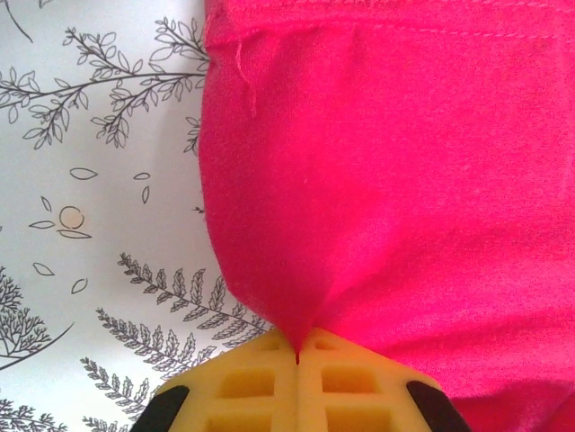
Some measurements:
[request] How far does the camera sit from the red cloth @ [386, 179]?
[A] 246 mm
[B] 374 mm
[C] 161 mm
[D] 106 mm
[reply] D
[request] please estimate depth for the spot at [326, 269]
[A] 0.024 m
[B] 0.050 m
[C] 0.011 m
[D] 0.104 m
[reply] D
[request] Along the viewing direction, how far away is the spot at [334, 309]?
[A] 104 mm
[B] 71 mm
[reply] A
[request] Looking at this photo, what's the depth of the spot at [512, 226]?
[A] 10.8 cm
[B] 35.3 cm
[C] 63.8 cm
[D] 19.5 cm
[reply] A
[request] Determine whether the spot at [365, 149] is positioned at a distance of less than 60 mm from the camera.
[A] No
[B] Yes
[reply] A
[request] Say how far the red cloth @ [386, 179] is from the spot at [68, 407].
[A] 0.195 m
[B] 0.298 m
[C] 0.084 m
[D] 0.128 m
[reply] D
